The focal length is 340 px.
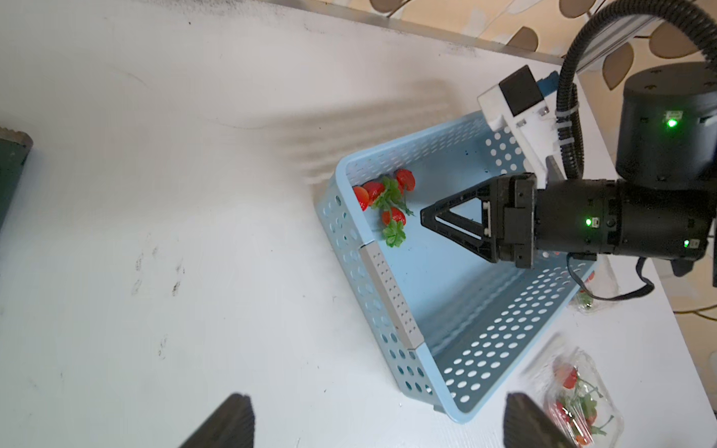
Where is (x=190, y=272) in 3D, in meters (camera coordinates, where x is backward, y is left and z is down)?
(-0.269, 0.128, 0.035)

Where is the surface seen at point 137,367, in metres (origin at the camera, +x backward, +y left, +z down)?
(-0.240, 0.148, 0.091)

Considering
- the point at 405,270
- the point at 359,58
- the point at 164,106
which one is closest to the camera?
the point at 164,106

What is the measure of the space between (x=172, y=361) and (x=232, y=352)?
0.129ft

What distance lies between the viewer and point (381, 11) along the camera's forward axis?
467mm

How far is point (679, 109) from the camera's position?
0.617 ft

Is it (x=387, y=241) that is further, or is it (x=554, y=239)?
(x=387, y=241)

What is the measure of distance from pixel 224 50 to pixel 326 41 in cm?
12.0

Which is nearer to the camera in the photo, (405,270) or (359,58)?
(405,270)

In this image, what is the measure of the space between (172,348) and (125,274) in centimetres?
6.0

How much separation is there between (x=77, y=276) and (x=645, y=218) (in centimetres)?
39.9

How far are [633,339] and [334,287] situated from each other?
0.513m

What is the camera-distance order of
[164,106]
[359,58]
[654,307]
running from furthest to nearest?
[654,307] > [359,58] > [164,106]

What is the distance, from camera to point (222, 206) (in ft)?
0.960

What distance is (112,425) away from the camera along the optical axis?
227mm

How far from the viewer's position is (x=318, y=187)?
337 millimetres

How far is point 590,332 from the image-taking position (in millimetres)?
468

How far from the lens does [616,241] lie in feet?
0.822

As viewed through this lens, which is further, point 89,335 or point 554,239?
point 554,239

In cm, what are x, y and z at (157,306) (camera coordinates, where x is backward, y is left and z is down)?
(-25.4, 14.4, 5.5)

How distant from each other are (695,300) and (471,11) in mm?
663

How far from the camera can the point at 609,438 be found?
41.0 cm

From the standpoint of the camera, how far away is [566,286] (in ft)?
1.175
